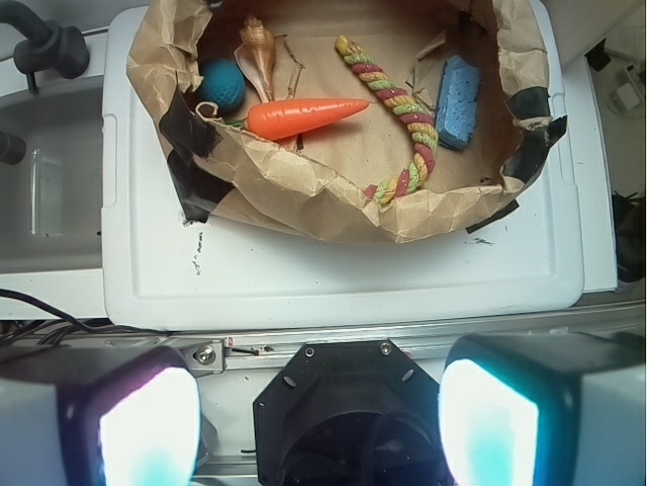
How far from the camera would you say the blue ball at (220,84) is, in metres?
About 0.265 metres

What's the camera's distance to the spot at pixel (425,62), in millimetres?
About 289 millimetres

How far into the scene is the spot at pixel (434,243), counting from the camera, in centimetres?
About 29.3 centimetres

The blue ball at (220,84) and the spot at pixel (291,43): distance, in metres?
About 0.078 metres

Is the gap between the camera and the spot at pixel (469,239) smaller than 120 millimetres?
No

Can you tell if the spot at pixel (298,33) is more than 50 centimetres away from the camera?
No

